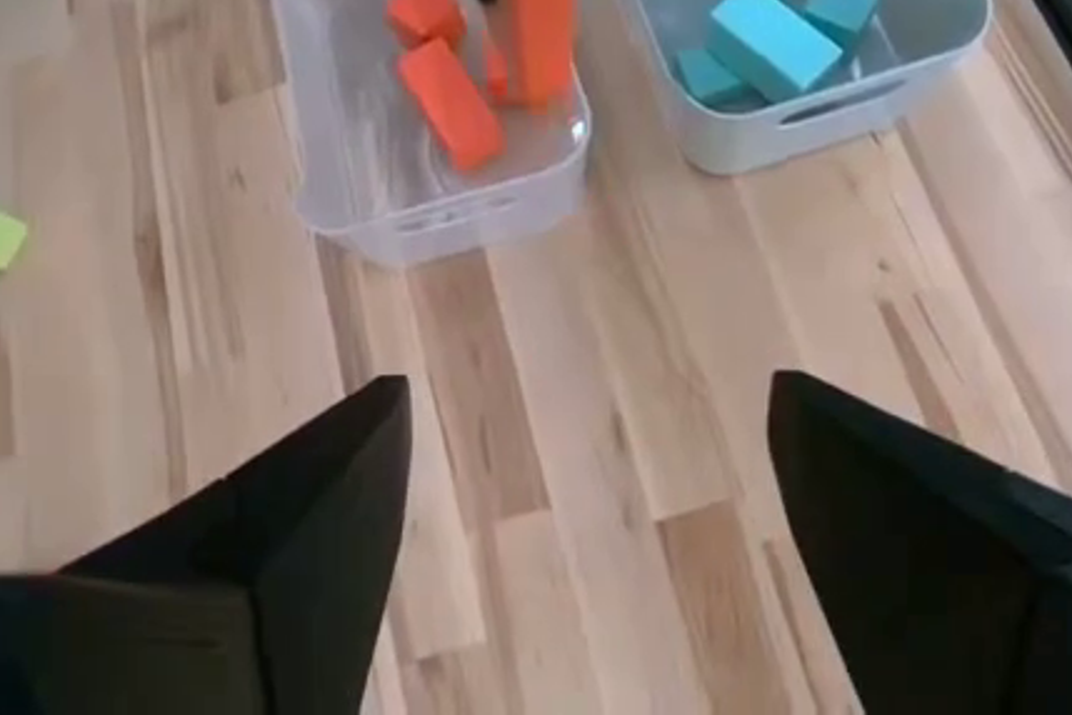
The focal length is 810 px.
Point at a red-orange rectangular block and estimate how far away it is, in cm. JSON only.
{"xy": [461, 116], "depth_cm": 41.7}
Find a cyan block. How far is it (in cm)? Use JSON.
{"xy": [770, 48], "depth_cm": 39.2}
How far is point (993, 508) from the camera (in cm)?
6.8
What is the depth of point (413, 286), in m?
0.429
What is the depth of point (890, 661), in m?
0.078
